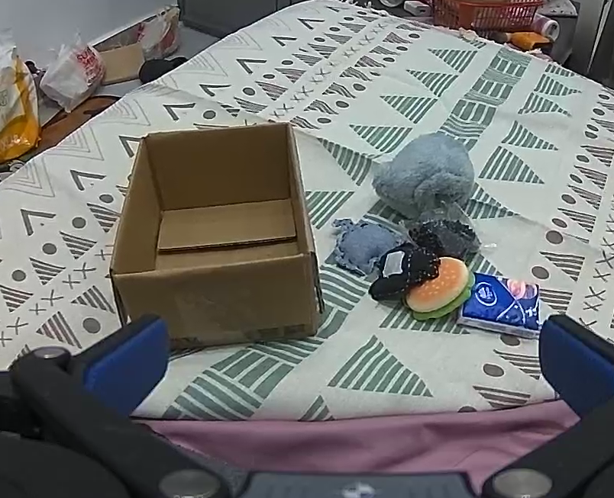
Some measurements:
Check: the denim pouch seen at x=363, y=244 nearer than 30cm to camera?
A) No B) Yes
A) No
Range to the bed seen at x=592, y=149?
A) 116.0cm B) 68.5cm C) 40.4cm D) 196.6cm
B) 68.5cm
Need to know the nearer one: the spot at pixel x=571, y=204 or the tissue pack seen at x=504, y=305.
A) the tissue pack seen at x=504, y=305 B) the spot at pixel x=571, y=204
A) the tissue pack seen at x=504, y=305
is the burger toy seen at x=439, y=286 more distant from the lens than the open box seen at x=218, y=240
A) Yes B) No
B) No
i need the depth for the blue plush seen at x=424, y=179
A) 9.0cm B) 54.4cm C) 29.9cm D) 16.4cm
B) 54.4cm
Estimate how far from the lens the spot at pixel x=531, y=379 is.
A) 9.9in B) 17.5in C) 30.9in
B) 17.5in
